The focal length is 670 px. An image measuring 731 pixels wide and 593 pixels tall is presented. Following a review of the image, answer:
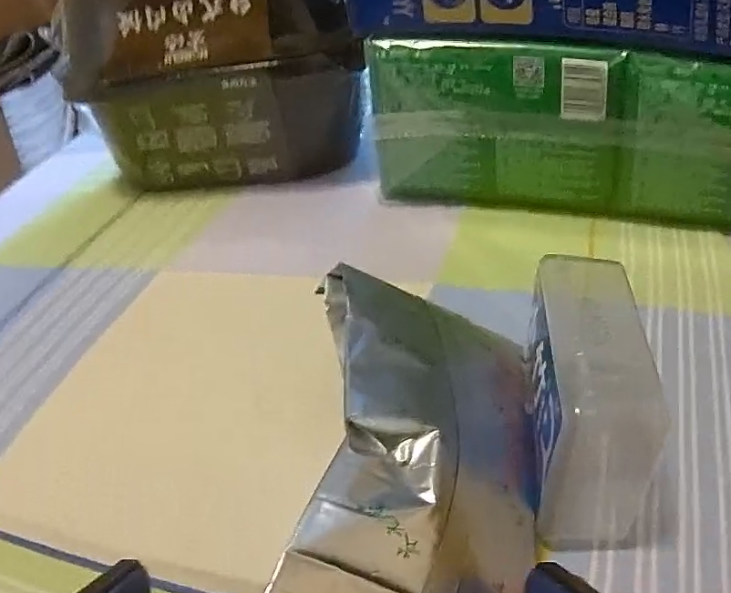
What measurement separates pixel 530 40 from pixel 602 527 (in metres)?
0.231

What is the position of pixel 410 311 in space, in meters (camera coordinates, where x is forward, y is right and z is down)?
(0.205, 0.014, 0.005)

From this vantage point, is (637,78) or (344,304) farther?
(637,78)

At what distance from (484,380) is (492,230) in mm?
161

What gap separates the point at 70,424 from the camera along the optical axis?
255 mm

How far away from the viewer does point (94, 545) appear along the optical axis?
205mm

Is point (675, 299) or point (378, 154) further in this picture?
point (378, 154)

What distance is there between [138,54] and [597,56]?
9.51 inches

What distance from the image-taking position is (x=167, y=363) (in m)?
0.280

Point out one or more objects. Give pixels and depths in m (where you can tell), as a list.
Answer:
- dark lidded tub (215, 50): 0.351 m
- clear plastic box (599, 404)
- silver foil bag (391, 523): 0.137 m

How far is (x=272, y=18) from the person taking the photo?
344mm

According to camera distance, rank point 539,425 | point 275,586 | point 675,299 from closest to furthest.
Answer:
1. point 275,586
2. point 539,425
3. point 675,299

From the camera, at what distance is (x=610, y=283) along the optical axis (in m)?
0.207

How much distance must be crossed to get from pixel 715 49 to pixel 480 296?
0.169 metres

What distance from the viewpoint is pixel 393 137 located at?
34.6cm

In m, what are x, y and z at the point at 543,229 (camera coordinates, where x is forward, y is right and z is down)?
(0.341, 0.091, -0.036)

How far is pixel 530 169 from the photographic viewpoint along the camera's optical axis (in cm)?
34.0

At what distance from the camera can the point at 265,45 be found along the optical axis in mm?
350
